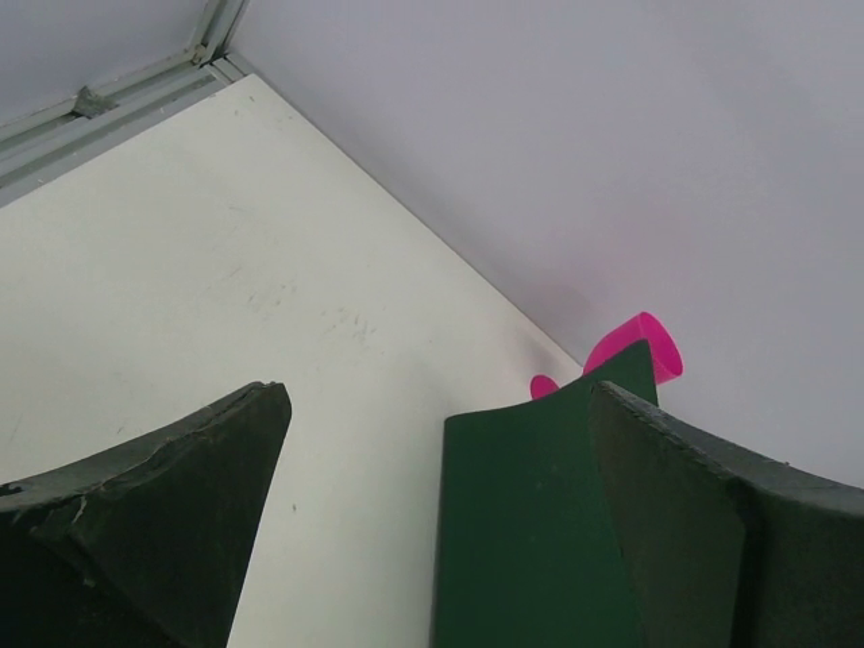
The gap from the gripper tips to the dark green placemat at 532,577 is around 27.2cm.
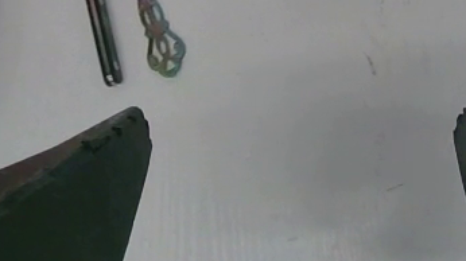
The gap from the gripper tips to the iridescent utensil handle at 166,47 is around 19.9cm.
